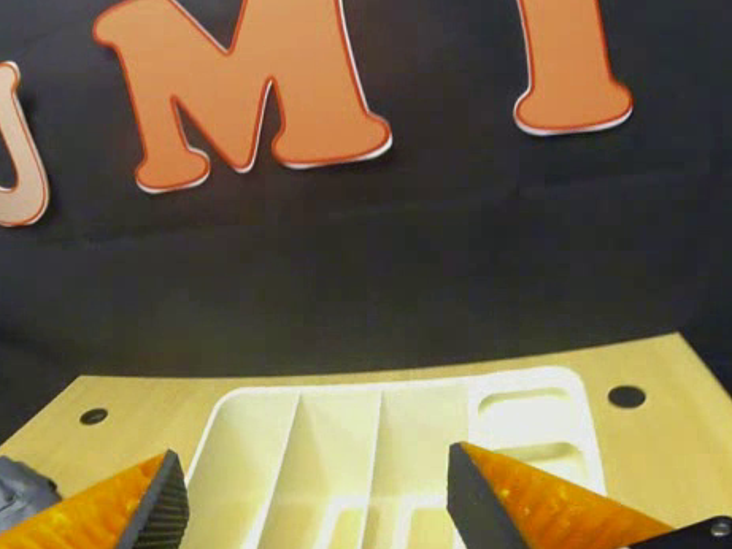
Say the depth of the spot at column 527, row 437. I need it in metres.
0.373 m
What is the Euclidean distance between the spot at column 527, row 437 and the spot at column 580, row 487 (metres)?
0.283 m
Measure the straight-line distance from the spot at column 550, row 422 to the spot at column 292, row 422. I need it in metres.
0.229 m
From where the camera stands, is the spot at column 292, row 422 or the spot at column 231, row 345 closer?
the spot at column 292, row 422
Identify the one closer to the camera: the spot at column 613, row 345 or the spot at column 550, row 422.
the spot at column 550, row 422
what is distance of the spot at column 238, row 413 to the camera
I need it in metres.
0.486 m
